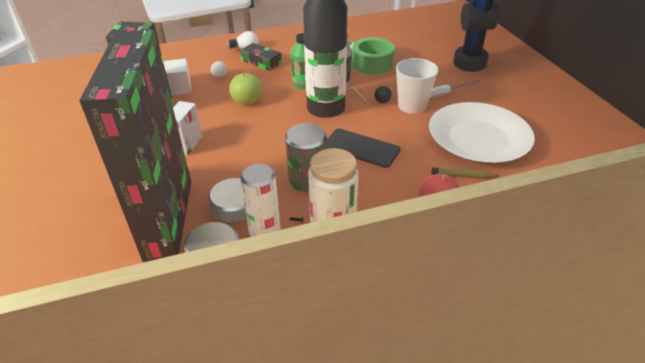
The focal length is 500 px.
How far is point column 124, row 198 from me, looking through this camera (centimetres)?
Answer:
70.5
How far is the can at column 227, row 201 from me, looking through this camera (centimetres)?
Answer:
85.2
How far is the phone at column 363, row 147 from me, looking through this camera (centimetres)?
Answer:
100.5
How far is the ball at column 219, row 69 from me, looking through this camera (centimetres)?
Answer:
120.8
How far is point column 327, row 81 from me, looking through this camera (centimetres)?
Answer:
104.0
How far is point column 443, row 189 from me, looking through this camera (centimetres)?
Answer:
82.7
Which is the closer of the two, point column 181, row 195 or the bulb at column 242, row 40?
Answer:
point column 181, row 195
